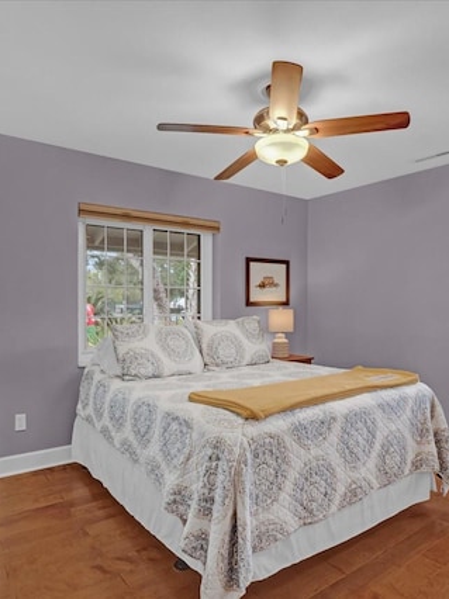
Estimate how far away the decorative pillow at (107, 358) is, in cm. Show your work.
Opposite edges: (106, 334), (117, 377)
Real size: about 30.1 cm
Apparent size = sqrt((117 - 106)^2 + (377 - 334)^2) = 44 px
Focal length: about 440 px
Distance = focal length * real size / apparent size = 440 * 30.1 / 44 = 301.0 cm
